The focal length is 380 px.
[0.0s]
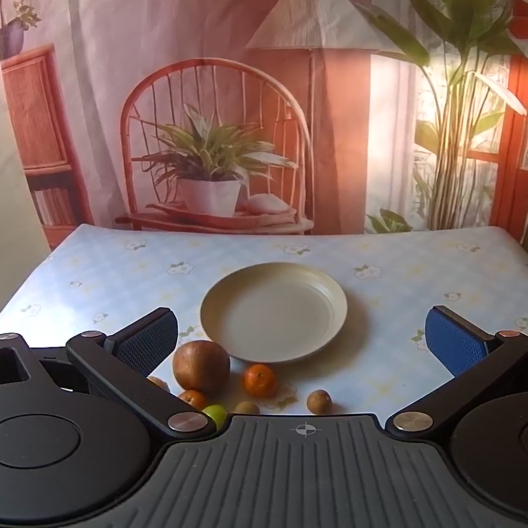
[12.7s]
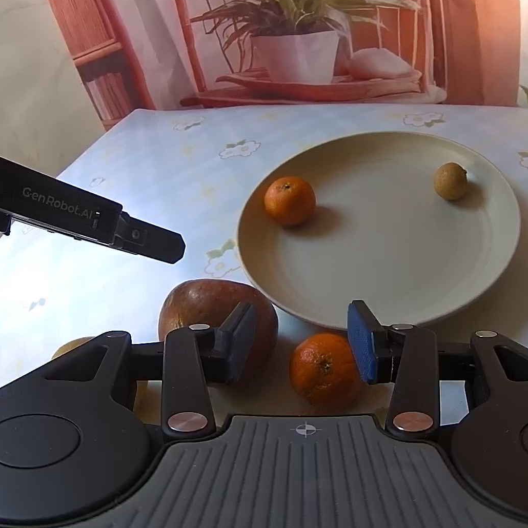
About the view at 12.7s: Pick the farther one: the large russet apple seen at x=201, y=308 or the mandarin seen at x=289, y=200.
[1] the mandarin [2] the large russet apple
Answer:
1
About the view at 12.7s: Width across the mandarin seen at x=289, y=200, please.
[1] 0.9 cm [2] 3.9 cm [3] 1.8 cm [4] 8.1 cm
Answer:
2
